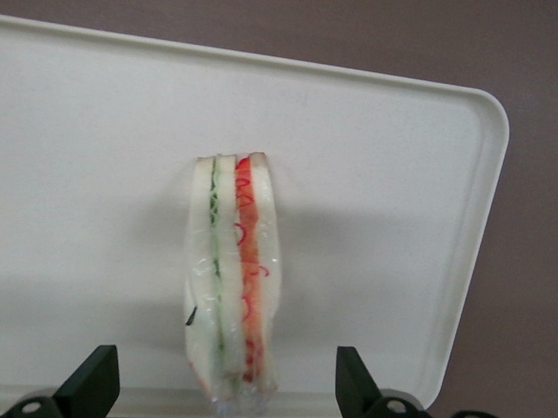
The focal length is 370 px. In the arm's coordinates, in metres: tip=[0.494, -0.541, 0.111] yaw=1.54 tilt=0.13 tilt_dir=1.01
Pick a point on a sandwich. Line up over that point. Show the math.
Sandwich: at (233, 286)
Going straight down, the gripper lands at: (227, 322)
Offset right in the picture ≈ 0.005 m
Offset up in the picture ≈ 0.015 m
Picture right, in the arm's axes = (cos(yaw), sin(yaw)) = (cos(1.54), sin(1.54)) = (0.031, 1.000)
Picture up, in the arm's axes = (-sin(yaw), cos(yaw)) = (-1.000, 0.031)
Move = offset right × picture right + offset up × picture up = 0.005 × (0.031, 1.000) + 0.015 × (-1.000, 0.031) = (-0.015, 0.005) m
New position = tip + move = (0.494, -0.541) + (-0.015, 0.005) = (0.479, -0.536) m
Distance to move = √((-0.015)² + 0.005²) = 0.016 m
Lined up to begin with (within 0.02 m)? 0.016 < 0.02, so yes
